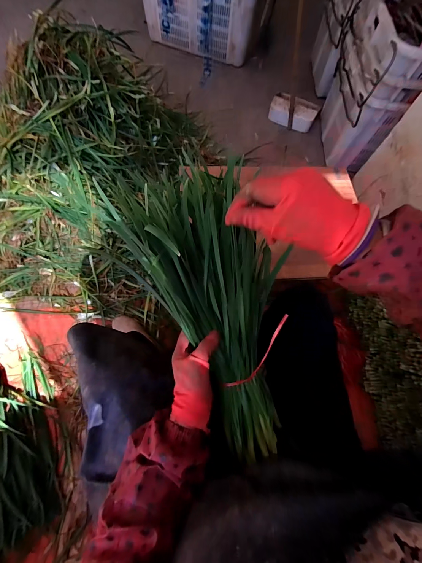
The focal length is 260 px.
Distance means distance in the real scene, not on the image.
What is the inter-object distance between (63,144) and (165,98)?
0.747 meters

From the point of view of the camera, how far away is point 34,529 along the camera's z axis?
0.611 metres

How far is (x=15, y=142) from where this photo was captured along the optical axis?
2.360 feet

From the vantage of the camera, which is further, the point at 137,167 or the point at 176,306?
the point at 137,167

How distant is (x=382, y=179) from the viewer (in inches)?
36.15

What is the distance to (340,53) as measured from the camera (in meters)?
1.062

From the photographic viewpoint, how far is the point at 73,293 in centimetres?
88.9

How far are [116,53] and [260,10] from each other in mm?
762

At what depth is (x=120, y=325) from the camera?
823 millimetres

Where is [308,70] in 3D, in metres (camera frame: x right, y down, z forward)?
(0.503, -1.089, 1.331)

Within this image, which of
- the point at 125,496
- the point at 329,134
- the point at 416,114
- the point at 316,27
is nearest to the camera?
the point at 125,496

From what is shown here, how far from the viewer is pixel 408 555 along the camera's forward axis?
0.190 m

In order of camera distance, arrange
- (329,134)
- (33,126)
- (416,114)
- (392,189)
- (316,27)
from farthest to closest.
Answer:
(316,27), (329,134), (392,189), (416,114), (33,126)

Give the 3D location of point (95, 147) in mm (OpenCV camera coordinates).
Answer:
(-338, -391, 750)

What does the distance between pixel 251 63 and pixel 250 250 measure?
55.74 inches

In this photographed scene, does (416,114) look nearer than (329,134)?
Yes

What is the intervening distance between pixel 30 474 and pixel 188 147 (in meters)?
1.146

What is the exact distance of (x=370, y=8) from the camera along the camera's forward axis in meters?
0.867

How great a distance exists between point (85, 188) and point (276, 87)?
1135 mm

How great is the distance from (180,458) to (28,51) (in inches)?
38.87

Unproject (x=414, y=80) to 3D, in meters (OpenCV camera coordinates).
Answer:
(0.630, -0.624, 0.797)

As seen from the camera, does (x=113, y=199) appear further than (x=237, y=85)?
No

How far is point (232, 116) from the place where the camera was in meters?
1.237
